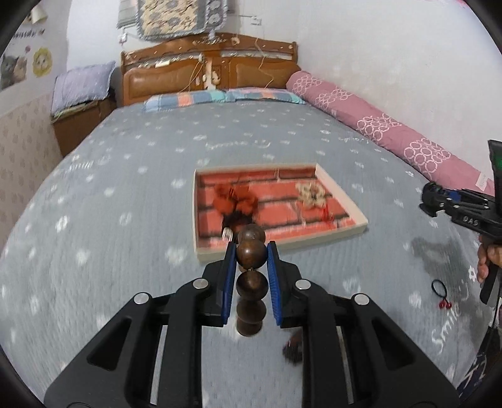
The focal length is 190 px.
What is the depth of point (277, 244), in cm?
29.8
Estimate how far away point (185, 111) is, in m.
1.09
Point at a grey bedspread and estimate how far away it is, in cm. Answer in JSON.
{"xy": [103, 233], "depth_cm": 31.1}
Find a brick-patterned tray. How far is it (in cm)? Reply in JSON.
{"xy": [293, 225], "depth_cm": 37.0}
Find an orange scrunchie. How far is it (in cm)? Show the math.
Pixel: (231, 199)
Edge pixels: (214, 199), (257, 200)
Size in pixels = √((257 − 214)² + (200 − 199)²) = 43 px
Physical size ≈ 8.6 cm
Depth = focal length × physical size ÷ size in pixels = 190 × 8.6 ÷ 43 = 38.0 cm
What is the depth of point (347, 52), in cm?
104.6
